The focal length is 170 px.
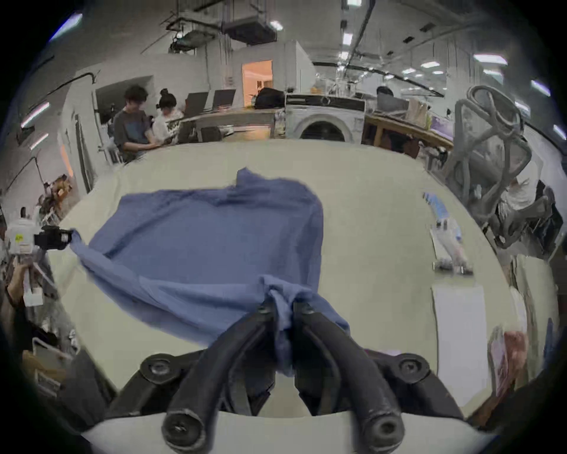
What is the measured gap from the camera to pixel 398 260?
0.252 m

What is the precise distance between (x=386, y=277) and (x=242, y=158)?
0.645 m

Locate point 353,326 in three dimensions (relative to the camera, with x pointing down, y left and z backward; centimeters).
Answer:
(12.8, -9.0, -18.0)

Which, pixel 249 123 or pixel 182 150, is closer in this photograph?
pixel 182 150

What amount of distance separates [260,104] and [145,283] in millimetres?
1268

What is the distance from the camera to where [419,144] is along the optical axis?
117.2 cm

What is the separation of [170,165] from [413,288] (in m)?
0.975

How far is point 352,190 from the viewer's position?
0.432 m

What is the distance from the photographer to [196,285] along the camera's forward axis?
7.61 inches

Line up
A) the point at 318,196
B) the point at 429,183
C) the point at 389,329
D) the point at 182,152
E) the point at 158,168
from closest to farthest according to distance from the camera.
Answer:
the point at 389,329, the point at 318,196, the point at 429,183, the point at 158,168, the point at 182,152

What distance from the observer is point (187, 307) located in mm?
175

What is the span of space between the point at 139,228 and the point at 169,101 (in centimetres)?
198.8

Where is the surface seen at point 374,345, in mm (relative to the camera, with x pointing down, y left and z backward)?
(149, -115, -158)

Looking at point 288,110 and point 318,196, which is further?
point 288,110

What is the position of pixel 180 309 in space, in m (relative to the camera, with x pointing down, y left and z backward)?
(0.104, 0.130, -0.170)

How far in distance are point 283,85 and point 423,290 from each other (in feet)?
20.915

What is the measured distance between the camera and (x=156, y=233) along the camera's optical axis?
0.287 meters

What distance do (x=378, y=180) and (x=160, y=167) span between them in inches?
37.75

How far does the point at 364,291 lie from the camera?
21.7cm

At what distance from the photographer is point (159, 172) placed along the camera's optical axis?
61.0cm

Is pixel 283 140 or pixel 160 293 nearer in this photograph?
pixel 160 293

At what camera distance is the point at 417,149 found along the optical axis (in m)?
1.211

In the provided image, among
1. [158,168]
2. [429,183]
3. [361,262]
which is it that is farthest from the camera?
[158,168]
